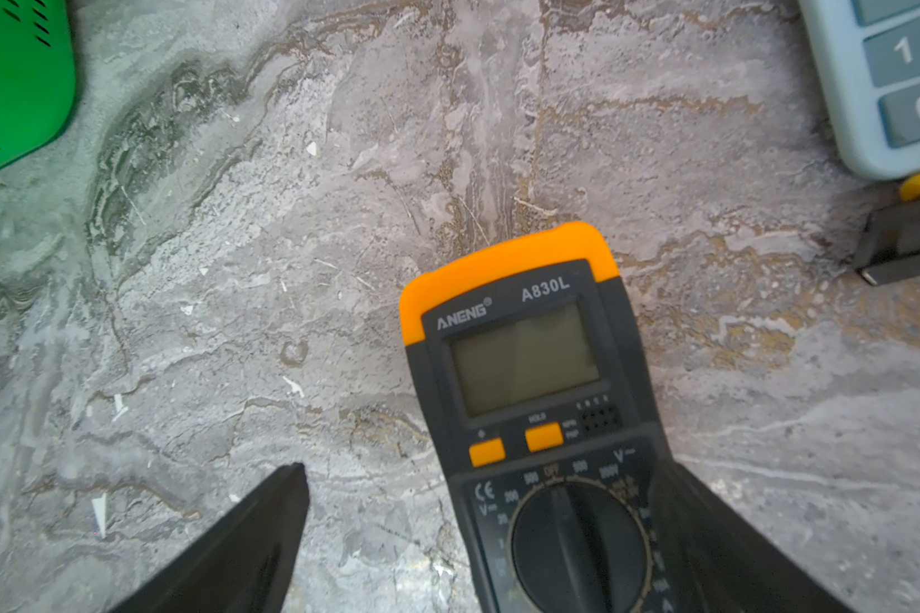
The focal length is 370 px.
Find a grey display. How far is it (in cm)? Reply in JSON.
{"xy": [524, 361], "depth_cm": 11.4}
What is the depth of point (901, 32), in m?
0.11
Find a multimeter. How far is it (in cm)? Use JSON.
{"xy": [520, 326], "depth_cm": 11.5}
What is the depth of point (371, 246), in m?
0.16
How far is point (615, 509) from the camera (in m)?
0.10
